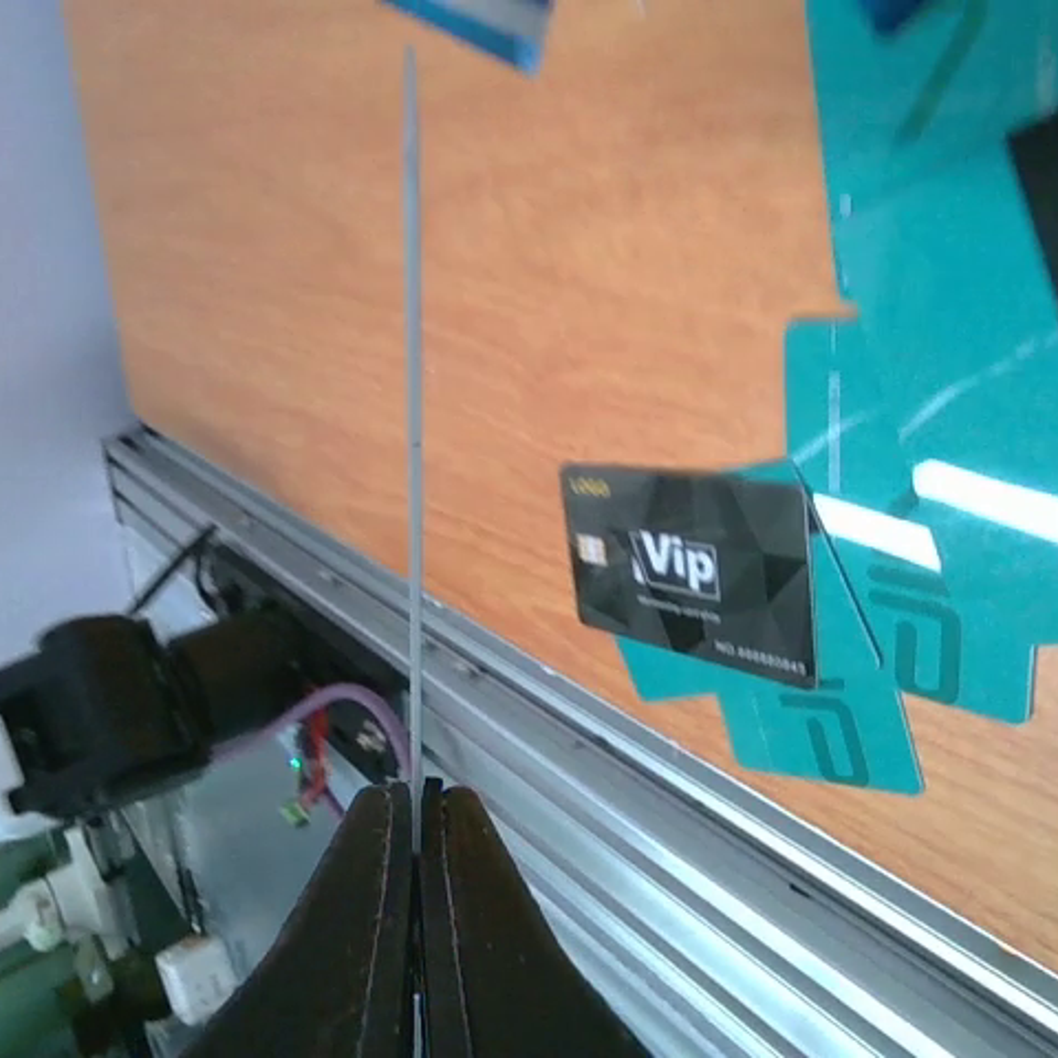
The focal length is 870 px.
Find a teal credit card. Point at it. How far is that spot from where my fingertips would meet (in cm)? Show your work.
Where the fingertips would meet: pixel (415, 830), depth ≈ 9.5 cm
Teal credit card: pixel (948, 649), depth ≈ 18.8 cm
Forward = object depth - fingertip depth = 18.8 - 9.5 = 9.3 cm
Right of the fingertips ≈ 11.7 cm
Down from the fingertips ≈ -0.6 cm
Distance = √(forward² + right² + down²) = √(9.3² + 11.7² + (-0.6)²) = 15.0 cm
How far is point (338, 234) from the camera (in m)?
0.342
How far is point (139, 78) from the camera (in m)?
0.458
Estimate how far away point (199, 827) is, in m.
0.800
